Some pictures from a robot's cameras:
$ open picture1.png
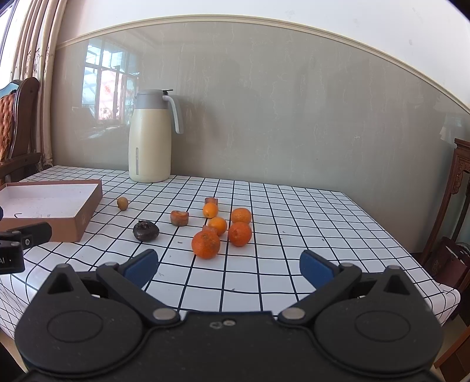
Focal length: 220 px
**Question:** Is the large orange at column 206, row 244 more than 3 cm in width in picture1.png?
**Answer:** yep

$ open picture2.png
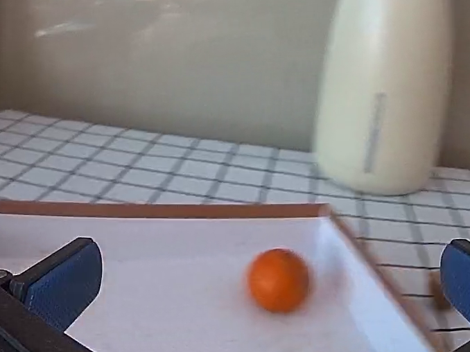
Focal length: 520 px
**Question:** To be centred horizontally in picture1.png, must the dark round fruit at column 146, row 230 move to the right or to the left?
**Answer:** right

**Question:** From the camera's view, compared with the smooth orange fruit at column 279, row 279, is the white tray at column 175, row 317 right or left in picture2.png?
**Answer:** left

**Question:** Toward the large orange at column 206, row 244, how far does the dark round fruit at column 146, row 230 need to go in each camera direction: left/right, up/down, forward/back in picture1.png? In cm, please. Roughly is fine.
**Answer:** right: 10; down: 1; back: 3

